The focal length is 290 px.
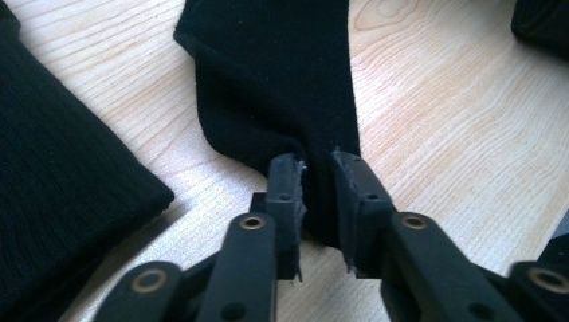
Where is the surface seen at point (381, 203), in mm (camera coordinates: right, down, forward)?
(24, 10, 71)

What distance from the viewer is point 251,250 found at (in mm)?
60

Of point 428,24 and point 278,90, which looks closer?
point 278,90

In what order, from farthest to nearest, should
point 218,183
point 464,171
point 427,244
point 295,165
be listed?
point 464,171, point 218,183, point 295,165, point 427,244

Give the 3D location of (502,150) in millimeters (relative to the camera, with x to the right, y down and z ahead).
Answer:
(109, -5, 143)

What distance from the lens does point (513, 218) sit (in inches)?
5.10

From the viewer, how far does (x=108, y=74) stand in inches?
4.85

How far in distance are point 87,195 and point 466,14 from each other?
0.219 m

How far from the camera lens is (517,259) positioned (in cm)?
12.2

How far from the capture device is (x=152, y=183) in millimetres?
99

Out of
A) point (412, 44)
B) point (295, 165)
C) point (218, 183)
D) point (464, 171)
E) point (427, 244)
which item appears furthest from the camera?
point (412, 44)

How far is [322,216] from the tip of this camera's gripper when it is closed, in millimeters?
22

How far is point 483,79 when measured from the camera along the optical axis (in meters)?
0.159

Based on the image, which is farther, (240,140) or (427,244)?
(240,140)

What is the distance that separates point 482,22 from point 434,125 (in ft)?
0.294

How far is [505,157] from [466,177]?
27 mm

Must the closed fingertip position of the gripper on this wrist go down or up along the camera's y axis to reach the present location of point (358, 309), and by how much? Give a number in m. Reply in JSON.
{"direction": "down", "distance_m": 0.047}

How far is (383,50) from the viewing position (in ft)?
0.507

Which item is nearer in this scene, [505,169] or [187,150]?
[187,150]

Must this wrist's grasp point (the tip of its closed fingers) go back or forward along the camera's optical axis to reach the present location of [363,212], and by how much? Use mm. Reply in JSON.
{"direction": "back", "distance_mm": 41}

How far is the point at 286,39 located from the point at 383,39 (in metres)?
0.057

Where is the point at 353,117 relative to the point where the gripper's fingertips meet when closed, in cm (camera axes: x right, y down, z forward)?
(2.0, -2.5, 1.3)

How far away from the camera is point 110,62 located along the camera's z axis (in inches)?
4.94

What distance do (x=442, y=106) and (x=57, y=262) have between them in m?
0.169

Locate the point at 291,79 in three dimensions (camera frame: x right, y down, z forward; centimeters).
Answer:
(0.4, -3.4, 12.4)

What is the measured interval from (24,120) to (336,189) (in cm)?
11.3

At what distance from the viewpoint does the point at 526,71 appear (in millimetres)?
166
